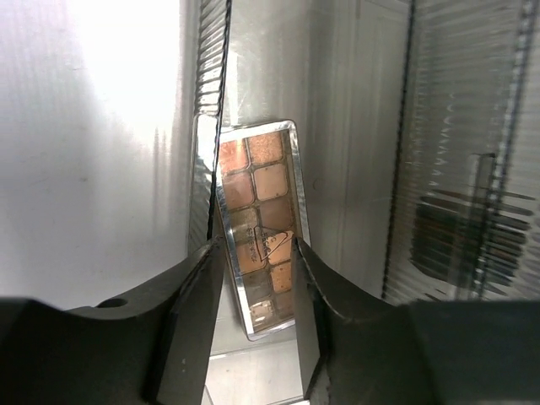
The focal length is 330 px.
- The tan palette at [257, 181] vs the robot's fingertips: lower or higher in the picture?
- higher
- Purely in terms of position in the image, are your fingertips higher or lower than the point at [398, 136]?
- lower
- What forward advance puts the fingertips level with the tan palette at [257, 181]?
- ~4.5 centimetres
